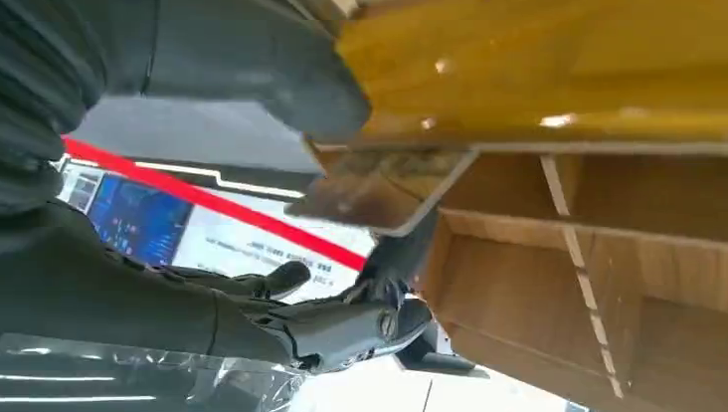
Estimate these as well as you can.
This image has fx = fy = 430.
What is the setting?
Indoors, beside wooden shelving

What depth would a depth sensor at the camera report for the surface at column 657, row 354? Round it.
8 in

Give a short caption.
Robot hand near a wooden shelf

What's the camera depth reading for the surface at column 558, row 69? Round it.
5 in

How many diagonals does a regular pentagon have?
A regular pentagon has five diagonals.

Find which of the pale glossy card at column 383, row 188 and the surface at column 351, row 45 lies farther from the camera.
the surface at column 351, row 45

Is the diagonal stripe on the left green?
No, the diagonal stripe is red.

